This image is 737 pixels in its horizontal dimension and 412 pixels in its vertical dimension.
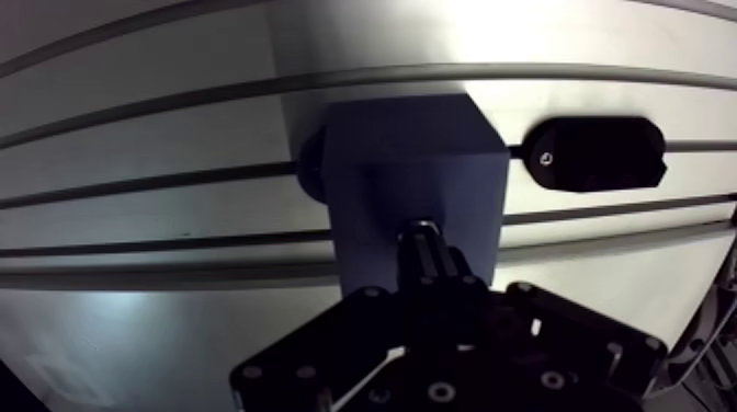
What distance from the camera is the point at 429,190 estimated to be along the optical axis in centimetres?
16.6

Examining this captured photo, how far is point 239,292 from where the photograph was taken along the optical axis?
10.96 inches

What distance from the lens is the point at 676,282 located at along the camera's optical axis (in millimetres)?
285

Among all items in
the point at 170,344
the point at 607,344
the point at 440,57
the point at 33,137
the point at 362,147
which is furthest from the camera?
the point at 170,344

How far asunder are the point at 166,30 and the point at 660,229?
1.205ft

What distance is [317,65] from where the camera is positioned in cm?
20.5

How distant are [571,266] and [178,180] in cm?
27.5

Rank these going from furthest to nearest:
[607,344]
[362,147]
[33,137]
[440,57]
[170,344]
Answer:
[170,344] → [33,137] → [440,57] → [362,147] → [607,344]

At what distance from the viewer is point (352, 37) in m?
0.197

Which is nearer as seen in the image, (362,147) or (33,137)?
(362,147)

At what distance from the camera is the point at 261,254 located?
0.914 feet

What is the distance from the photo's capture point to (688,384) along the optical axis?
152.2 centimetres

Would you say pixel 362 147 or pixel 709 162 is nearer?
pixel 362 147

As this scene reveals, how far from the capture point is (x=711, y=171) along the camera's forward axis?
0.776 ft

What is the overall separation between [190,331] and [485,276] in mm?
233

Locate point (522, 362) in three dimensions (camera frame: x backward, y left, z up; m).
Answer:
(-0.088, -0.040, -0.035)

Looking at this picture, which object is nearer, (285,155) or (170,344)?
(285,155)

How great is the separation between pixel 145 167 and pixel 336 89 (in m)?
0.127

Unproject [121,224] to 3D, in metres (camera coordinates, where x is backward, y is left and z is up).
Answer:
(-0.262, 0.161, -0.010)

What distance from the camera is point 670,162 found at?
234mm

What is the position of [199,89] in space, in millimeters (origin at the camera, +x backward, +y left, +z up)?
(-210, 83, 65)

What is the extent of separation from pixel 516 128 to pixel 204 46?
0.176 metres

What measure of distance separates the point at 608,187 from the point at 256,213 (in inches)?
8.25
